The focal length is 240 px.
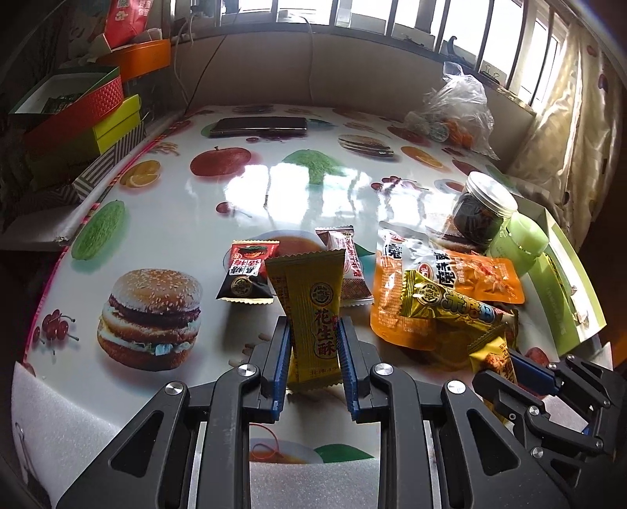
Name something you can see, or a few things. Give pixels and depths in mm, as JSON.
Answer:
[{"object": "yellow peanut-candy packet", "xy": [310, 309], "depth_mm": 115}, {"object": "tabletop", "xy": [243, 187], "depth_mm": 246}]

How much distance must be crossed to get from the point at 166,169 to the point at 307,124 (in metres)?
0.26

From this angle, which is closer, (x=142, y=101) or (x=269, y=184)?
(x=269, y=184)

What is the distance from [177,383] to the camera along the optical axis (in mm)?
67

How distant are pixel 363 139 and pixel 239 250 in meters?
0.31

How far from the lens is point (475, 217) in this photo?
219mm

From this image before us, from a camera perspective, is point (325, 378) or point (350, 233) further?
point (350, 233)

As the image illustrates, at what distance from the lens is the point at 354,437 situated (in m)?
0.11

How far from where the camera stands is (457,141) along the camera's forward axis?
44.6cm

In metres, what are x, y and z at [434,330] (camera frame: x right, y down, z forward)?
(0.089, 0.049, 0.154)

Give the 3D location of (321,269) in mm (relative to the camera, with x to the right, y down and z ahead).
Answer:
(5, 3, 115)

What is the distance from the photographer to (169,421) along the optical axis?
0.05 metres

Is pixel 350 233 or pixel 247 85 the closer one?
pixel 350 233

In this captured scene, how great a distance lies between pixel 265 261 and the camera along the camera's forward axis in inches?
4.44

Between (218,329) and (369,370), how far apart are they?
10.9cm

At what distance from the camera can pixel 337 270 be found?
0.12 metres

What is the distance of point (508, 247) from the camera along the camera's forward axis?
0.18 m

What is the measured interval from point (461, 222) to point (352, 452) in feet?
0.83
